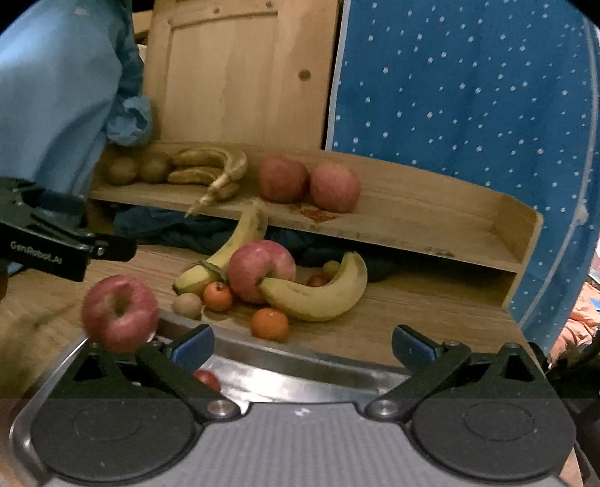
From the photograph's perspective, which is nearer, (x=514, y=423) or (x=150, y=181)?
(x=514, y=423)

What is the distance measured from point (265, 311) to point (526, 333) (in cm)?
50.0

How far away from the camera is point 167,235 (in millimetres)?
353

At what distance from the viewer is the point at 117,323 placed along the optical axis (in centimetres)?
16.5

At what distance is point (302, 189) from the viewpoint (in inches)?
13.66

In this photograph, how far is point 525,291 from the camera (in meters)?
0.370

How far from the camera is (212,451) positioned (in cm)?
4.0

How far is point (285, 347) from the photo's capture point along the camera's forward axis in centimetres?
21.4

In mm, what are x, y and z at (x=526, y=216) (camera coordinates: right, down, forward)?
(295, -57, 274)

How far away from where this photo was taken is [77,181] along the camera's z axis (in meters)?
0.322

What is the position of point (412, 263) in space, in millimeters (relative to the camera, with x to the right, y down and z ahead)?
(162, 6, 389)

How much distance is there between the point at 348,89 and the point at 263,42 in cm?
15.3

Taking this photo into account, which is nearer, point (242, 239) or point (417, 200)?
point (242, 239)

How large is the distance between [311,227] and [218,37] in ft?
1.176

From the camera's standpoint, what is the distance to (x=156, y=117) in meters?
0.410

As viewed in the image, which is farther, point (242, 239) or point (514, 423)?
point (242, 239)

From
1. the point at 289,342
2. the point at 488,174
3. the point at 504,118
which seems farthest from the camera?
the point at 488,174

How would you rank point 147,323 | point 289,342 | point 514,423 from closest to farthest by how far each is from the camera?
1. point 514,423
2. point 147,323
3. point 289,342

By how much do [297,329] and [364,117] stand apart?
1.003 ft

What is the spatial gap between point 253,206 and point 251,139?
17.2 centimetres

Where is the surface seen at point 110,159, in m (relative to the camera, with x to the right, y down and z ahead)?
(-0.335, -0.176, 0.377)

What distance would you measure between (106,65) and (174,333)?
1.568 feet

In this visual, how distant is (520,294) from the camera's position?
0.377 metres
